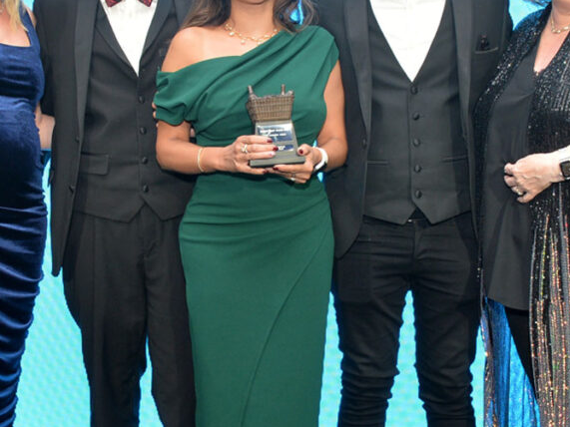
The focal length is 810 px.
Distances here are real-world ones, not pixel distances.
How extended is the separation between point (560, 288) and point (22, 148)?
5.02 feet

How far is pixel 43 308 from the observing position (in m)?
3.18

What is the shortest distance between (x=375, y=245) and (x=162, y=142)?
0.70 meters

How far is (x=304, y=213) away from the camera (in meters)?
2.32

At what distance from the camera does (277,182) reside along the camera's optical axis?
2317 millimetres

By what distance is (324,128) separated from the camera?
2378 millimetres

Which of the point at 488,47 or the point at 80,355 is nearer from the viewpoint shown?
the point at 488,47

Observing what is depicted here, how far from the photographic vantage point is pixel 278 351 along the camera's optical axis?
2304mm

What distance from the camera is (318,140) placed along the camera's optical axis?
2391 millimetres

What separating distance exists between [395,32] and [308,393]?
1.09 m

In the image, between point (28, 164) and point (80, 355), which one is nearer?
point (28, 164)

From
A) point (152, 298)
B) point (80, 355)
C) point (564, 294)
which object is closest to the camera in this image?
point (564, 294)

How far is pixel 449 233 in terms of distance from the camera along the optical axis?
7.85ft

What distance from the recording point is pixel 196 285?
2315mm

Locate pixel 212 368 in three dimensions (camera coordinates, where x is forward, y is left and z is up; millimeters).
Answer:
(2307, 208, -441)

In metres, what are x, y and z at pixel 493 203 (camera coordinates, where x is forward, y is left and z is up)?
(2.27, -0.58, 0.03)

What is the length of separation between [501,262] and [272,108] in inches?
30.0

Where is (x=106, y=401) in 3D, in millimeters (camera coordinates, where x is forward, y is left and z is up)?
(2535, 562, -590)

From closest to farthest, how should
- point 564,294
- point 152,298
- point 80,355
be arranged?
point 564,294
point 152,298
point 80,355

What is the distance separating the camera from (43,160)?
2510mm

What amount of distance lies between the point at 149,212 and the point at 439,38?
101cm

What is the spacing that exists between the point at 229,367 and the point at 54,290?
3.82 feet
